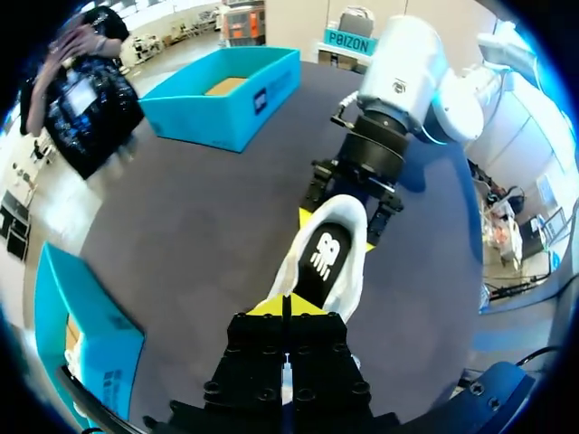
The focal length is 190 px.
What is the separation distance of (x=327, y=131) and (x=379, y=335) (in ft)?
1.430

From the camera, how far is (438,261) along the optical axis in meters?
0.285

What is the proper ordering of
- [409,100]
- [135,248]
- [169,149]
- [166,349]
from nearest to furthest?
[409,100], [166,349], [135,248], [169,149]

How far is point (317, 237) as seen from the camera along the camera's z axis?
26.3 centimetres

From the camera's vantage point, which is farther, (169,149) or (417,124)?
(169,149)

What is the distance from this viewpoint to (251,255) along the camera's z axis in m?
0.292

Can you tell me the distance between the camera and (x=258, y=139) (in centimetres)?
39.9

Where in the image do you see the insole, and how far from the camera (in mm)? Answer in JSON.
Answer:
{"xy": [324, 259], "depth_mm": 250}

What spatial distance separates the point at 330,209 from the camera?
217mm

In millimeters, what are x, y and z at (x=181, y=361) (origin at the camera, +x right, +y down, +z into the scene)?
(-173, 227, 212)

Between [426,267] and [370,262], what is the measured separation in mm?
125

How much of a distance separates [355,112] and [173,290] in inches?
23.91

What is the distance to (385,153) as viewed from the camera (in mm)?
149

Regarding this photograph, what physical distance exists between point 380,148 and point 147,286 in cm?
39.6

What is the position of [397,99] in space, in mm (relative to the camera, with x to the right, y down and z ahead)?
(122, -136, 155)

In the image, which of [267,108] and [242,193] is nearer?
[242,193]

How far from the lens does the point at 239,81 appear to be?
53.0 centimetres

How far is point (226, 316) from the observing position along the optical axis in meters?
0.252
